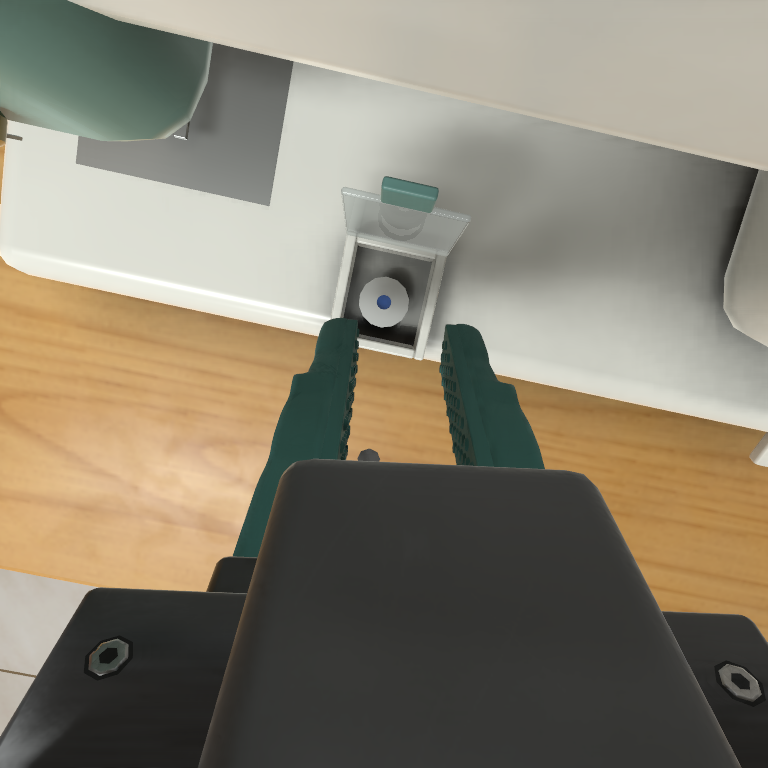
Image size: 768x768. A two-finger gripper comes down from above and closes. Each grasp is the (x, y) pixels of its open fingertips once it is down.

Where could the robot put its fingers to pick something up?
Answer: [[379, 251], [402, 161]]

